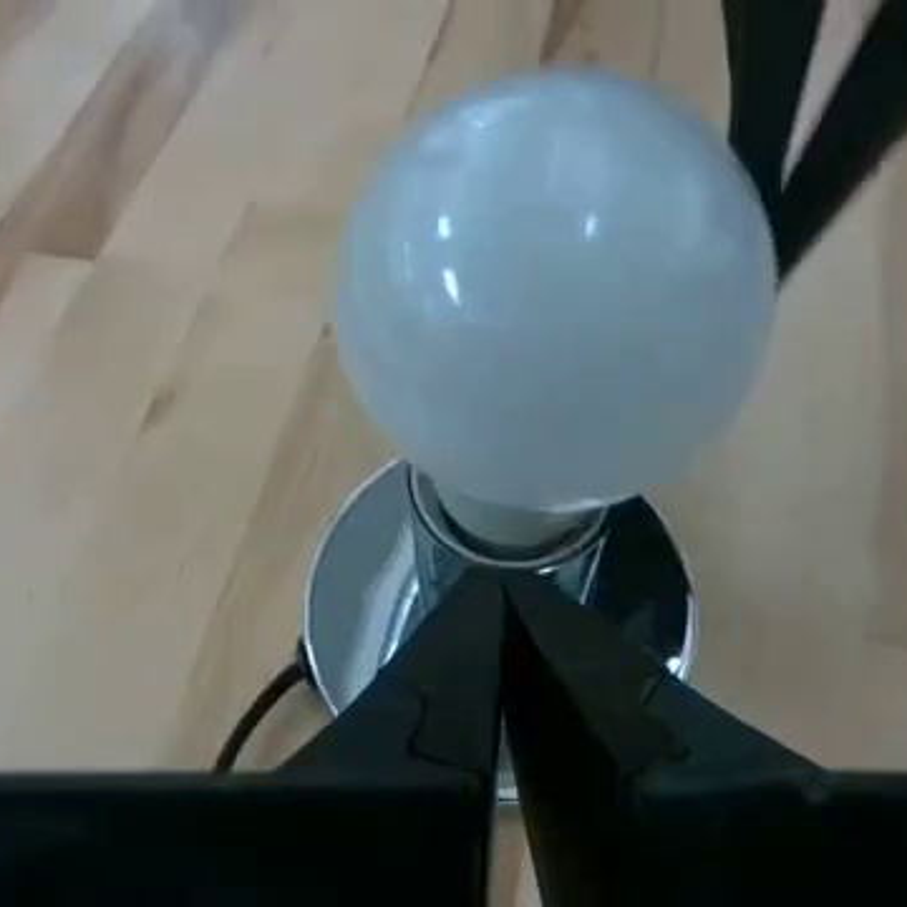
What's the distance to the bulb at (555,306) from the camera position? Maybe 8.9 cm.
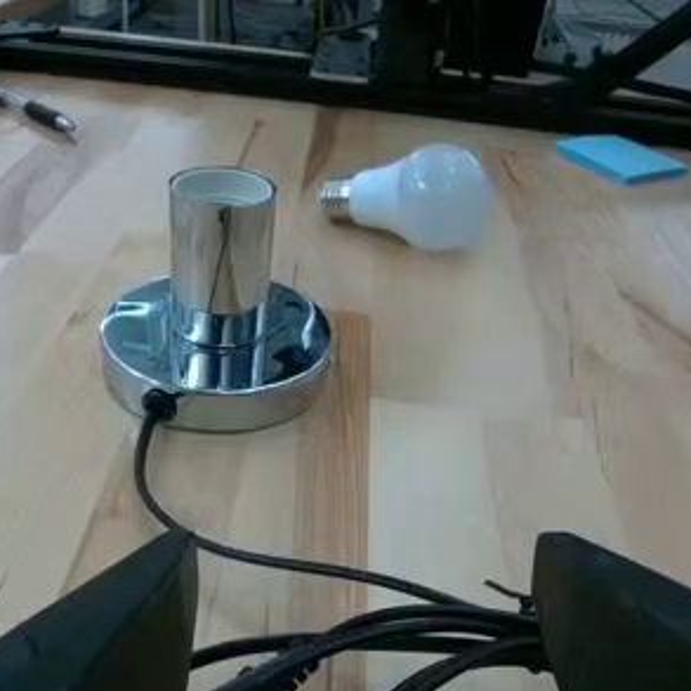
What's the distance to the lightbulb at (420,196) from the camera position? Maybe 41.2 cm.
